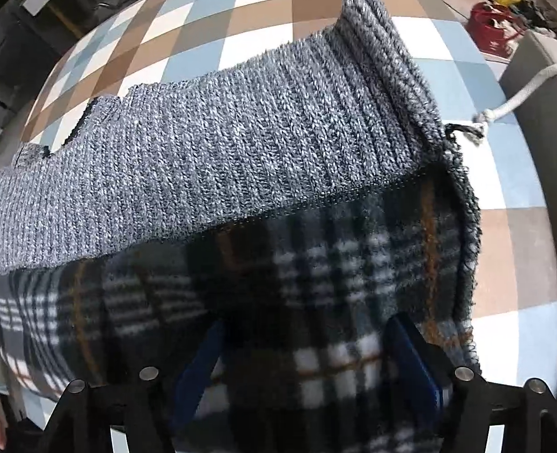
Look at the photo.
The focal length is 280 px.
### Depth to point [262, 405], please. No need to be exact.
around 11 centimeters

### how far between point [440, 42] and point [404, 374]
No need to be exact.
around 23 centimeters

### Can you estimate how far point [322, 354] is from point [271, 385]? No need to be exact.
around 3 centimeters

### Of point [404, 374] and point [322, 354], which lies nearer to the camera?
point [404, 374]

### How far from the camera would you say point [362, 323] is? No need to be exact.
around 11 centimeters

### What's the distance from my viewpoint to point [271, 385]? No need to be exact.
around 11 centimeters

